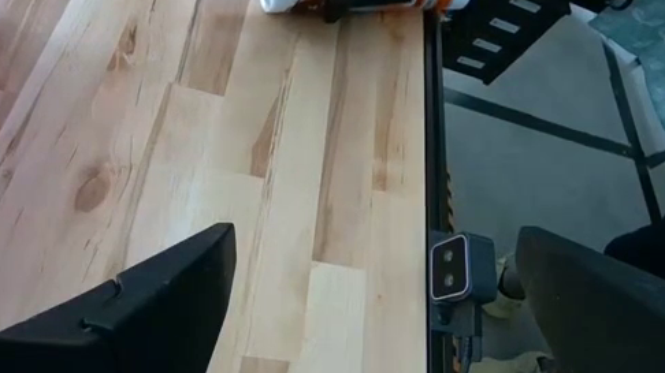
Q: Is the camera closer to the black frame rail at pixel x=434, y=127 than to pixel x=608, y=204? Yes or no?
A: Yes.
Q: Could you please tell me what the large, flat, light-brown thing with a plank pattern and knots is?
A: A wooden tabletop
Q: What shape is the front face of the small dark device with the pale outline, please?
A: Square with rounded corners
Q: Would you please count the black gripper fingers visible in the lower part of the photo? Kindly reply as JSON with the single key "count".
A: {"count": 2}
